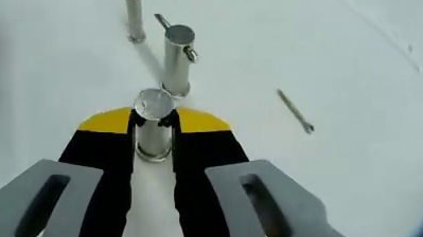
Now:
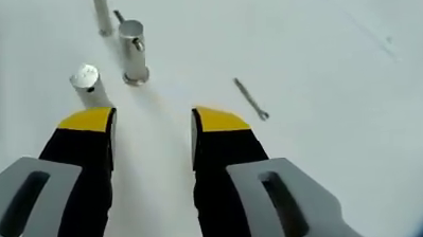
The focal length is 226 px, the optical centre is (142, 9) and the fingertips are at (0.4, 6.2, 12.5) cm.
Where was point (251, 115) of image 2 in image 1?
[296, 128]
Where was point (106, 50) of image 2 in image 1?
[137, 57]
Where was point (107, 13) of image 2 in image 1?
[140, 17]
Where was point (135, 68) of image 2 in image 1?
[176, 79]
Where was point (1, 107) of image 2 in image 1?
[12, 114]
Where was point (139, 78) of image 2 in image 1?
[178, 92]
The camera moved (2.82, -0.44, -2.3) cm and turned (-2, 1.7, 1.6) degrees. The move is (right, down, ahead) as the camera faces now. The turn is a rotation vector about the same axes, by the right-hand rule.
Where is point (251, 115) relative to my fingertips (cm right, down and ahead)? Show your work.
Match in image 1: (296, 128)
Lens distortion: too large to triangulate
Depth by eye ≈ 16.6 cm
Right of the camera ≈ 9.6 cm
Down from the camera ≈ 9.3 cm
Offset = (right, down, depth) − fingertips = (9.6, 9.3, 16.6) − (0.4, 6.2, 12.5) = (9.2, 3.1, 4.1) cm
If I closed now, would that point be between the fingertips? no
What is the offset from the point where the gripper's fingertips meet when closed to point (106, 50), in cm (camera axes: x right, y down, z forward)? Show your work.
Match in image 1: (137, 57)
Lens distortion: small
Corrected for the turn = (137, 57) rotated by (2, -1.7, -1.6) degrees = (132, 49)
Shift in x = 132 − 106 = 26 px
Pixels from centre = 132 − 142 = -10 px
Depth = (focal length × move right − pixels from centre × move ahead) ÷ shift = (226 × 2.82 − (-10) × (-2.3)) ÷ 26 = (637.32 − 23) ÷ 26 = 614.32 ÷ 26 = 23.6 cm
Right of the camera = (x − centre x) × depth ÷ focal length = (106 − 142) × 23.6 ÷ 226 = -3.8 cm
Down from the camera = (y − centre y) × depth ÷ focal length = (50 − 9) × 23.6 ÷ 226 = 4.3 cm
Offset = (right, down, depth) − fingertips = (-3.8, 4.3, 23.6) − (0.4, 6.2, 12.5) = (-4.2, -1.9, 11.1) cm
If I closed now, would that point be between the fingertips? no
